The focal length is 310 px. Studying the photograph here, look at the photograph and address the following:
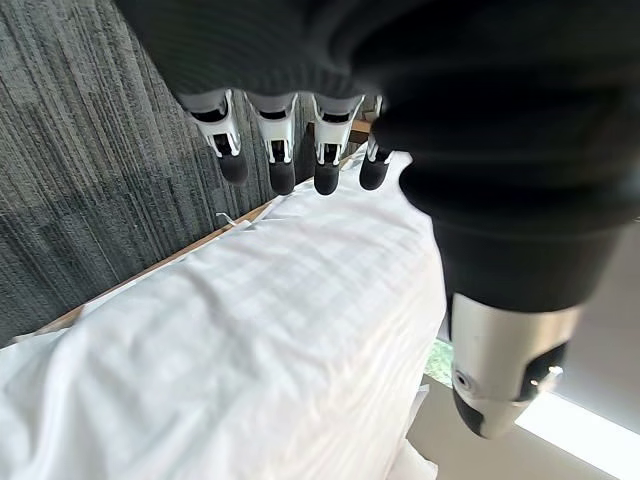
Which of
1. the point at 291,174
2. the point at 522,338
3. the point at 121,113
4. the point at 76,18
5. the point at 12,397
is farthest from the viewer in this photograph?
the point at 121,113

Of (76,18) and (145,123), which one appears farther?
(145,123)

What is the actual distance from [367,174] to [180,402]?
306 millimetres

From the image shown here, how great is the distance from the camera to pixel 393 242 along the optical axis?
535mm

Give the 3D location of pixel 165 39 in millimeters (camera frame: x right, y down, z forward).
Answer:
(-32, -43, 62)

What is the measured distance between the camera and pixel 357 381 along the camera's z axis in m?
0.415

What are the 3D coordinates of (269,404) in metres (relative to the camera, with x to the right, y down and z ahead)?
(-0.064, 0.164, 0.351)

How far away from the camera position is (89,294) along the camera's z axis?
68.9 cm

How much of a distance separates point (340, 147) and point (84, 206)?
2.116 feet

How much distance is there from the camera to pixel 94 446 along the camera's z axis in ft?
0.958

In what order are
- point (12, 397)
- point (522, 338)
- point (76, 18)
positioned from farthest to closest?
point (76, 18)
point (12, 397)
point (522, 338)

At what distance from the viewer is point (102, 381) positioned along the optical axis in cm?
33.0

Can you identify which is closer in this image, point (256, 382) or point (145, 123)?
point (256, 382)

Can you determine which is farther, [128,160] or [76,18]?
[128,160]

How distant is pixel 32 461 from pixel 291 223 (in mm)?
414

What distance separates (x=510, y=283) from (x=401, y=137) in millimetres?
35

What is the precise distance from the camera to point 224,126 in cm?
13.0

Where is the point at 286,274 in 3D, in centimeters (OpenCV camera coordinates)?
(-6.0, 2.5, 46.6)

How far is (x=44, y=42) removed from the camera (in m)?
0.454

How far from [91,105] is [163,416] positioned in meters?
0.526

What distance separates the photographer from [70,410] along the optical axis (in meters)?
0.307

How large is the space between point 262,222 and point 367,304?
0.234 m

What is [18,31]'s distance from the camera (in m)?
0.428
